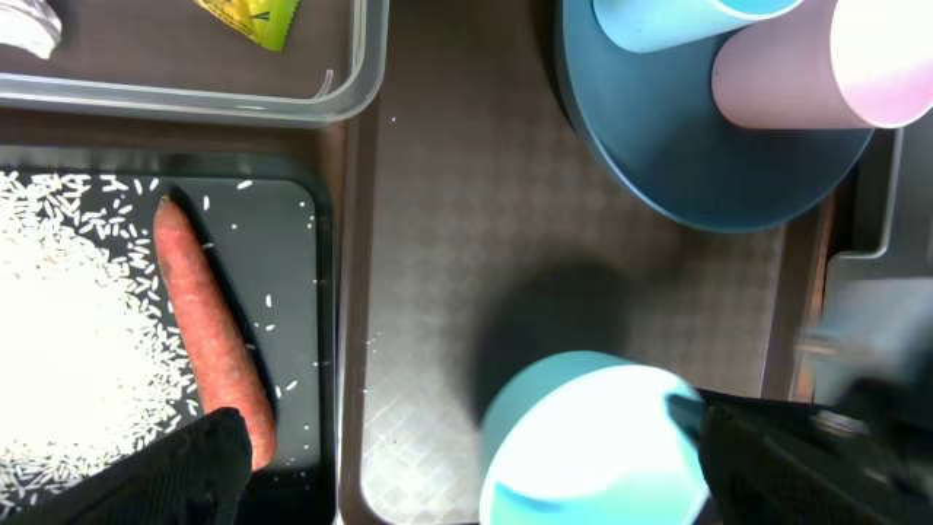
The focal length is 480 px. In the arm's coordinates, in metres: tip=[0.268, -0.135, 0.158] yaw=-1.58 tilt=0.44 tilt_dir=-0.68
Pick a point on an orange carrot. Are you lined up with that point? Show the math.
Orange carrot: at (219, 355)
Spot straight below the gripper: (383, 291)
Offset right in the picture ≈ -0.077 m
Offset up in the picture ≈ -0.024 m
Picture right, in the arm's axes = (cos(yaw), sin(yaw)) = (cos(-1.58), sin(-1.58)) = (-0.009, -1.000)
Picture up, in the arm's axes = (-sin(yaw), cos(yaw)) = (1.000, -0.009)
Move = offset right × picture right + offset up × picture up = -0.077 × (-0.009, -1.000) + (-0.024) × (1.000, -0.009) = (-0.023, 0.077) m
Goal = tip + move = (0.268, -0.135) + (-0.023, 0.077) = (0.245, -0.058) m
Distance to move = √((-0.023)² + 0.077²) = 0.080 m
Lined up (within 0.02 m)? 0.080 ≥ 0.02, so no
